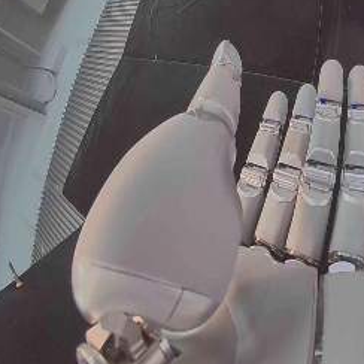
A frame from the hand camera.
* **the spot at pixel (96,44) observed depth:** 1.229 metres.
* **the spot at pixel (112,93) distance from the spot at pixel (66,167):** 0.549 metres.
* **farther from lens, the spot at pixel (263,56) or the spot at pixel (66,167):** The spot at pixel (66,167).
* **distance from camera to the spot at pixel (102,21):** 1.235 metres.
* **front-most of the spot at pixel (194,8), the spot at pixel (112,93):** The spot at pixel (194,8).
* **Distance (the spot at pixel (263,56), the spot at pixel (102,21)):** 1.217 metres.
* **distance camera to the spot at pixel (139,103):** 0.920 metres.
